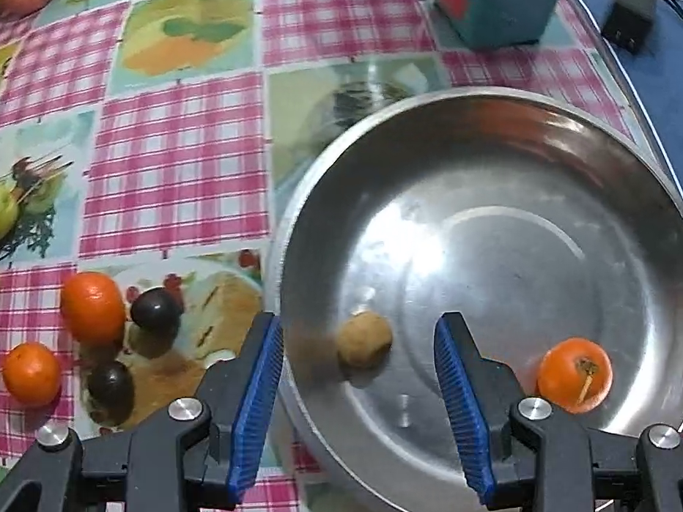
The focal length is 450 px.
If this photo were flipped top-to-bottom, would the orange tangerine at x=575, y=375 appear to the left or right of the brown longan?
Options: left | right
right
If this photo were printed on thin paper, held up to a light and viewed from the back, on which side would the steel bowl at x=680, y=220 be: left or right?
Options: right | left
left
